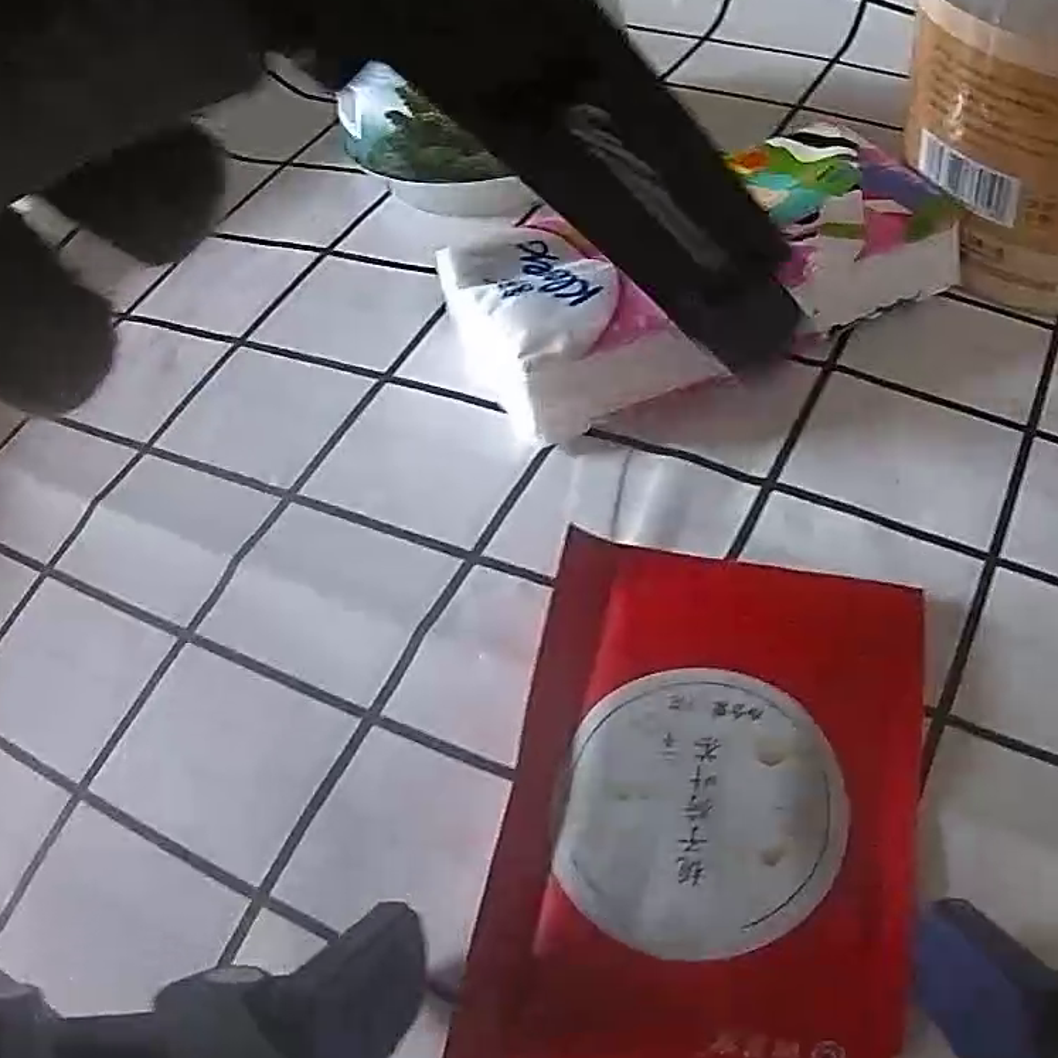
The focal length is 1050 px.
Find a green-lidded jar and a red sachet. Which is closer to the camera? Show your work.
Green-lidded jar: at (400, 136), depth ≈ 22.8 cm
Red sachet: at (698, 904), depth ≈ 14.4 cm
Depths: 14.4 < 22.8
Closer: red sachet
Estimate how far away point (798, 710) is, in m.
0.159
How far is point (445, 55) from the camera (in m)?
0.088
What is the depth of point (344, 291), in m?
0.225
